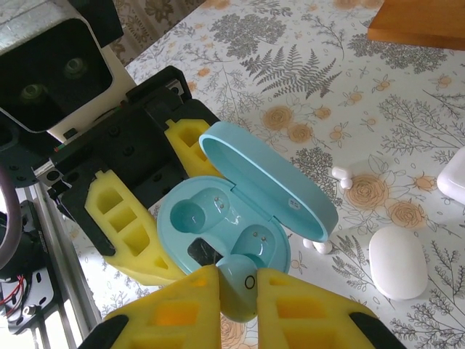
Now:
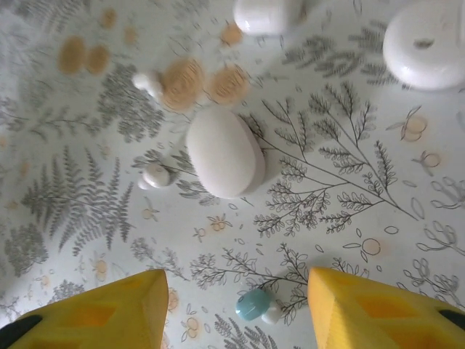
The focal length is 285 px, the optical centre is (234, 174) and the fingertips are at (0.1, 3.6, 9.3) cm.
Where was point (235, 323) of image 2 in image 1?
out of view
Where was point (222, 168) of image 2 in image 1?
[398, 274]
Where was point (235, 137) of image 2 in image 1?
[417, 260]
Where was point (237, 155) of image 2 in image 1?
[414, 272]
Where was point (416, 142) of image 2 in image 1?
out of view
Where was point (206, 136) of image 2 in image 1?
[393, 245]
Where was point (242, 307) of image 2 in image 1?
out of view
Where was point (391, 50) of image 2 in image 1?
out of view
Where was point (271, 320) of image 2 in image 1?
out of view
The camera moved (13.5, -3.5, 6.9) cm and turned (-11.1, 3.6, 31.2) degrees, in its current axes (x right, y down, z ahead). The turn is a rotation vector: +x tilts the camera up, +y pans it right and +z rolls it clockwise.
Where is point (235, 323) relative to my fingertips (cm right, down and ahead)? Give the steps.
Match in image 1: out of view, so can't triangulate
Estimated depth ≈ 18.5 cm
Right of the camera = (x − centre x) × depth / focal length = (235 − 234) × 18.5 / 285 = 0.1 cm
Down from the camera = (y − centre y) × depth / focal length = (323 − 174) × 18.5 / 285 = 9.7 cm
Offset = (right, down, depth) − fingertips = (0.1, 9.7, 18.5) − (0.1, 3.6, 9.3) = (0.0, 6.1, 9.2) cm
Between the fingers? no
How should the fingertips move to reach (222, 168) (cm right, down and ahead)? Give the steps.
Match in image 1: (398, 274)
Lens distortion: small
Without the rotation = (398, 274) rotated by (11.1, -3.6, -31.2) degrees = (385, 128)
Disparity in x = 385 − 222 = 163 px
Pixels from centre = 385 − 234 = 151 px
Depth = (focal length × move right − pixels from centre × move ahead) / disparity = (285 × 13.5 − 151 × 6.9) / 163 = (3847.5 − 1041.9) / 163 = 2805.6 / 163 = 17.2 cm
Right of the camera = (x − centre x) × depth / focal length = (222 − 234) × 17.2 / 285 = -0.7 cm
Down from the camera = (y − centre y) × depth / focal length = (168 − 174) × 17.2 / 285 = -0.4 cm
Offset = (right, down, depth) − fingertips = (-0.7, -0.4, 17.2) − (0.1, 3.6, 9.3) = (-0.8, -4.0, 7.9) cm
Between the fingers? no
